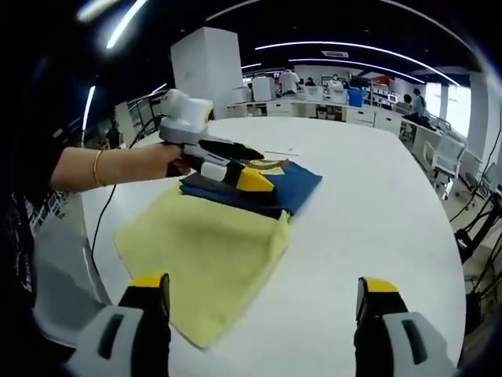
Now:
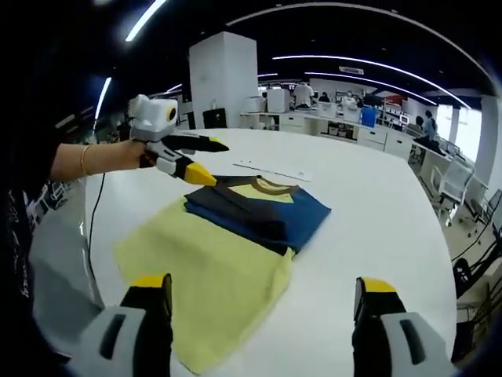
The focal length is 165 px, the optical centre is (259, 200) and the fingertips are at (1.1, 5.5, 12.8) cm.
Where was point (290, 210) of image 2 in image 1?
[282, 180]
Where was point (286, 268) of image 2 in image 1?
[284, 233]
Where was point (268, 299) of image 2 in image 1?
[267, 262]
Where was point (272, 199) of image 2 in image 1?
[264, 172]
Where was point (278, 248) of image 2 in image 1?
[272, 213]
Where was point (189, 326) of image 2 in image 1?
[191, 298]
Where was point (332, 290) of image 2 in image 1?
[330, 249]
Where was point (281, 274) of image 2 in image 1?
[279, 239]
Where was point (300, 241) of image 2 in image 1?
[294, 205]
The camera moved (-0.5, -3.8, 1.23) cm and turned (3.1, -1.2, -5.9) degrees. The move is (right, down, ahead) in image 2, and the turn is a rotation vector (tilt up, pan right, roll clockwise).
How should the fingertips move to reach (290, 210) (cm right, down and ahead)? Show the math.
In image 1: (282, 180)
Lens distortion: small
Corrected for the turn = (282, 180) rotated by (-3.1, 1.2, 5.9) degrees = (287, 192)
Shift in y = 192 - 210 = -18 px
Pixels from centre = 192 - 200 = -8 px
Depth = (focal length × move down - pixels from centre × move ahead) / shift = (165 × (-3.8) - (-8) × 1.23) / (-18) = (-627 - (-9.84)) / (-18) = -617.16 / (-18) = 34.3 cm
Right of the camera ≈ 6.4 cm
Down from the camera ≈ 1.9 cm
From the fingertips = (right, down, depth) - fingertips = (6.4, 1.9, 34.3) - (1.1, 5.5, 12.8) = (5.3, -3.6, 21.5) cm
Between the fingers? no
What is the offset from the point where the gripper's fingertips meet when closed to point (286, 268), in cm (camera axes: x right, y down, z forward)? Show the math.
In image 1: (284, 233)
Lens distortion: too large to triangulate
Depth by eye ≈ 23.0 cm
Right of the camera ≈ 4.0 cm
Down from the camera ≈ 10.0 cm
From the fingertips = (right, down, depth) - fingertips = (4.0, 10.0, 23.0) - (1.1, 5.5, 12.8) = (2.9, 4.5, 10.2) cm
Between the fingers? no
